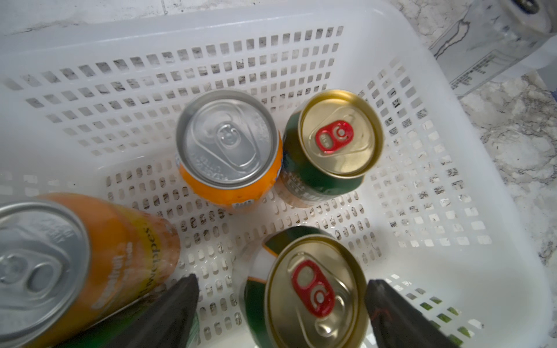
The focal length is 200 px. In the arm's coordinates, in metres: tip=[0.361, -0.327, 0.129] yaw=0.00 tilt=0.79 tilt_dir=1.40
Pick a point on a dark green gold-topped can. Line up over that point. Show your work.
Dark green gold-topped can: pixel (313, 298)
Where the gripper would land: (281, 287)
Offset right in the image ≈ 0.015 m
Offset up in the image ≈ -0.005 m
Image right, in the arm's axes = (cos(yaw), sin(yaw)) = (cos(0.00), sin(0.00)) = (1.000, 0.000)
Image up, in the arm's axes = (-sin(yaw), cos(yaw)) = (0.000, 1.000)
Move = offset right × image right + offset up × image up = 0.015 × (1.000, 0.000) + (-0.005) × (0.000, 1.000) = (0.015, -0.005) m
New position = tip + move = (0.361, -0.327) + (0.015, -0.005) = (0.376, -0.332) m
Length of the move = √(0.015² + (-0.005)²) = 0.016 m
Already lined up (within 0.02 m)? 0.016 < 0.02, so yes
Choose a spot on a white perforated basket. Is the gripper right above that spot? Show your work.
White perforated basket: pixel (210, 26)
Where the gripper would land: (281, 287)
Offset right in the image ≈ -0.049 m
Offset up in the image ≈ 0.158 m
Image right, in the arm's axes = (cos(yaw), sin(yaw)) = (cos(0.00), sin(0.00)) = (1.000, 0.000)
Image up, in the arm's axes = (-sin(yaw), cos(yaw)) = (0.000, 1.000)
Move = offset right × image right + offset up × image up = -0.049 × (1.000, 0.000) + 0.158 × (0.000, 1.000) = (-0.049, 0.158) m
New position = tip + move = (0.361, -0.327) + (-0.049, 0.158) = (0.312, -0.169) m
Length of the move = √((-0.049)² + 0.158²) = 0.165 m
Lined up (within 0.02 m)? 0.165 ≥ 0.02, so no
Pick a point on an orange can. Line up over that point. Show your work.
Orange can: pixel (229, 144)
Where the gripper would land: (281, 287)
Offset right in the image ≈ -0.028 m
Offset up in the image ≈ 0.065 m
Image right, in the arm's axes = (cos(yaw), sin(yaw)) = (cos(0.00), sin(0.00)) = (1.000, 0.000)
Image up, in the arm's axes = (-sin(yaw), cos(yaw)) = (0.000, 1.000)
Move = offset right × image right + offset up × image up = -0.028 × (1.000, 0.000) + 0.065 × (0.000, 1.000) = (-0.028, 0.065) m
New position = tip + move = (0.361, -0.327) + (-0.028, 0.065) = (0.333, -0.262) m
Length of the move = √((-0.028)² + 0.065²) = 0.071 m
Already lined up (within 0.02 m)? 0.071 ≥ 0.02, so no
